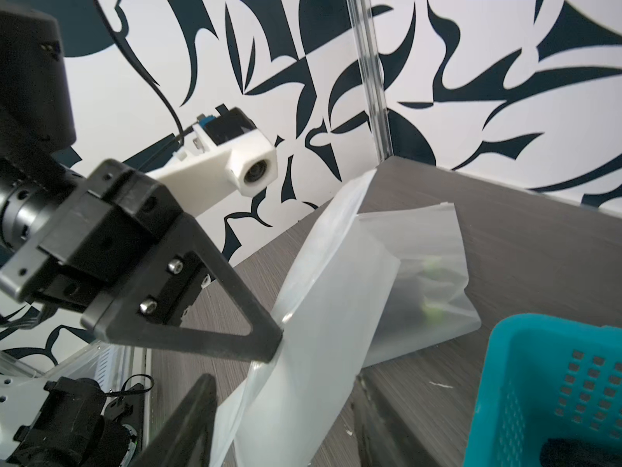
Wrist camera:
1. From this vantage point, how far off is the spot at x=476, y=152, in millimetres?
It's about 547 millimetres away.
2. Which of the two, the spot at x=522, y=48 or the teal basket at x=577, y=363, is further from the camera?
I think the spot at x=522, y=48.
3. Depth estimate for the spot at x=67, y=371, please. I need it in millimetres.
It's roughly 540 millimetres from the lens.
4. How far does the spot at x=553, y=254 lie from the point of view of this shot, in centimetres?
Roughly 37.7 centimetres from the viewpoint.
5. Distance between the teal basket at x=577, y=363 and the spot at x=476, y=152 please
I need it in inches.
My estimate is 16.7 inches.
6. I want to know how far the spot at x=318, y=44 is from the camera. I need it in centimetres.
Estimated at 58.0 centimetres.
